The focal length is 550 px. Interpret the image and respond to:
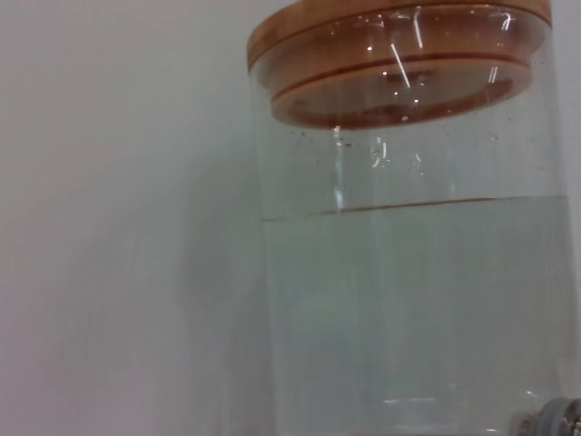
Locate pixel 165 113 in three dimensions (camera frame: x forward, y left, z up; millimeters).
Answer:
(363, 78, 71)

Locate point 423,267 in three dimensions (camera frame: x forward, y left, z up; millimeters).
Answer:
(224, -56, -19)

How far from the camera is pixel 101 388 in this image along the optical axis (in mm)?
341

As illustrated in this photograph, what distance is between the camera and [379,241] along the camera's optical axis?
0.744ft

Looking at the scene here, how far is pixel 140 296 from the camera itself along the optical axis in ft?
1.151

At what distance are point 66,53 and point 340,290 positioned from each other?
0.787 feet

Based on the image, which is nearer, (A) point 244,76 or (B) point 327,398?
(B) point 327,398

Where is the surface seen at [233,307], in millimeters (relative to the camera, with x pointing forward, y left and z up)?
(368, 34, -58)

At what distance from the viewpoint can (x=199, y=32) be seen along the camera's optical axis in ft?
1.226

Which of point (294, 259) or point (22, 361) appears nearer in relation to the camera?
point (294, 259)

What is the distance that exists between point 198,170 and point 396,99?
0.166m

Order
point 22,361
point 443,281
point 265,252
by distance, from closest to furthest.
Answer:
point 443,281
point 22,361
point 265,252

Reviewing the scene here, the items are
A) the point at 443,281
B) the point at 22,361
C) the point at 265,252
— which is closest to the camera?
the point at 443,281

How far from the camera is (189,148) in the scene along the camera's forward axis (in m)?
0.366

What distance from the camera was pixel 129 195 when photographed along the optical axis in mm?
353

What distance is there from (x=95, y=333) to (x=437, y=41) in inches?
10.07

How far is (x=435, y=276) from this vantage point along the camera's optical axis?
22.4 centimetres

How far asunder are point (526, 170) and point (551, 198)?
38 mm

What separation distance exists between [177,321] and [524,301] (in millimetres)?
210

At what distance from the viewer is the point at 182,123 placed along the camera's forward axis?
1.200 ft

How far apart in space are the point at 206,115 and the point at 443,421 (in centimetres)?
24.0

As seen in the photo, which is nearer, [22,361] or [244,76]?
[22,361]

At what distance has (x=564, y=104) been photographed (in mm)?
482
